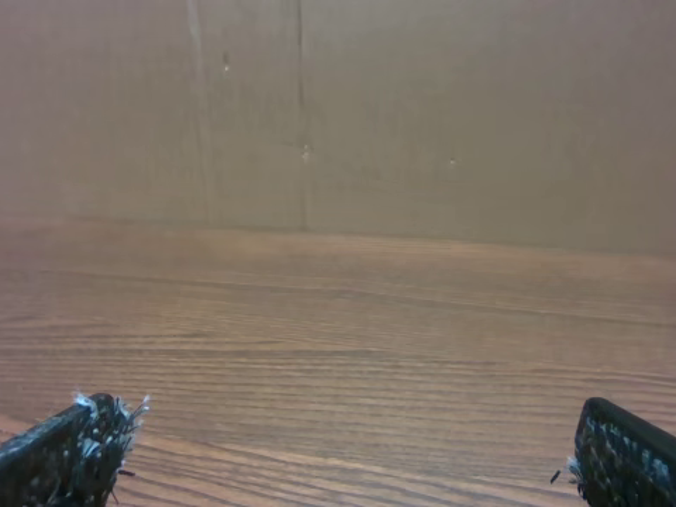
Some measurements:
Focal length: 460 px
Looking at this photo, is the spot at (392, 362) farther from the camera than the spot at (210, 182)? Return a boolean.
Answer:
false
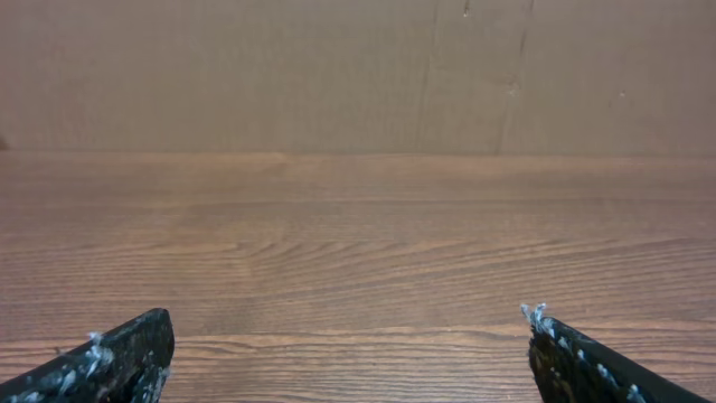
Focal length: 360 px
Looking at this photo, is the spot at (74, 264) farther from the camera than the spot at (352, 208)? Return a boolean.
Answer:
false
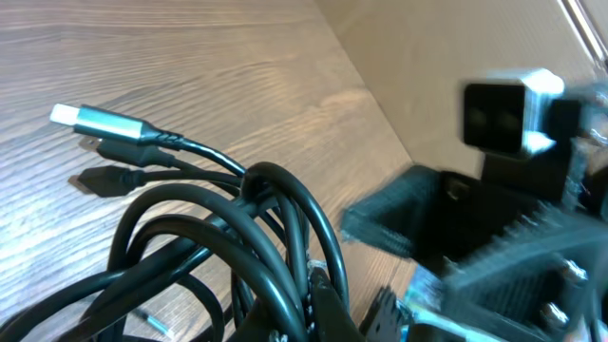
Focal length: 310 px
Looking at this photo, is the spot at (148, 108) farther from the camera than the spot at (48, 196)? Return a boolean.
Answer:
true
